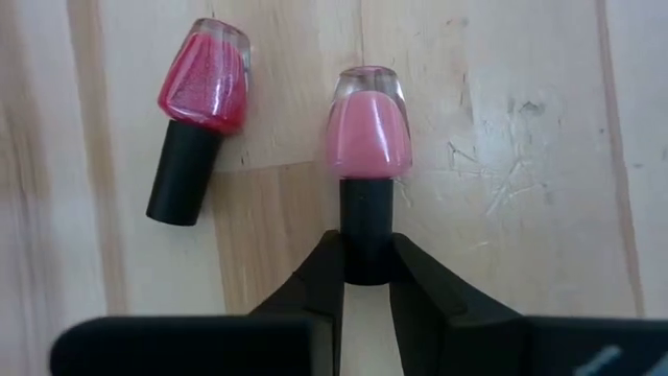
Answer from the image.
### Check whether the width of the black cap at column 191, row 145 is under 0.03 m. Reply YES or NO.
YES

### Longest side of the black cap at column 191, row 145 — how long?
Around 0.033 m long.

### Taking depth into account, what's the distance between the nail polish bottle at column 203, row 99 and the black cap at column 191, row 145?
I'd say 0.015 m.

